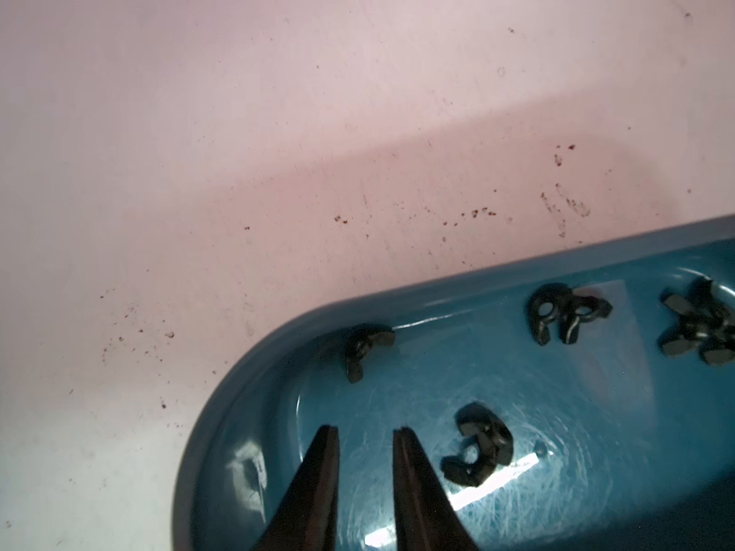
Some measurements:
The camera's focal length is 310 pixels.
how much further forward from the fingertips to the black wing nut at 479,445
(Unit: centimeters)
2.7
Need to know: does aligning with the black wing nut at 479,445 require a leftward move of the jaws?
No.
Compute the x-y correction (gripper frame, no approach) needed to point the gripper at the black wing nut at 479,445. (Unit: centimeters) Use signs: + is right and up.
[5.1, -3.9]
